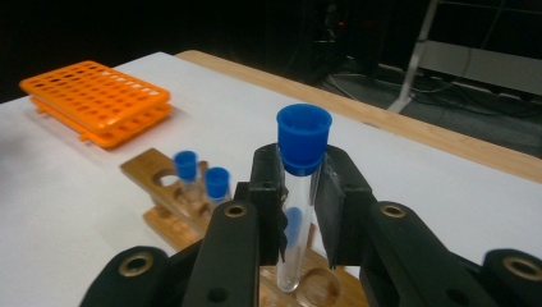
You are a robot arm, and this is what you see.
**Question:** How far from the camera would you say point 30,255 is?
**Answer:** approx. 27.1 cm

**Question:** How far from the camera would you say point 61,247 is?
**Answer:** approx. 27.8 cm

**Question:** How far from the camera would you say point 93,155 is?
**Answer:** approx. 38.8 cm

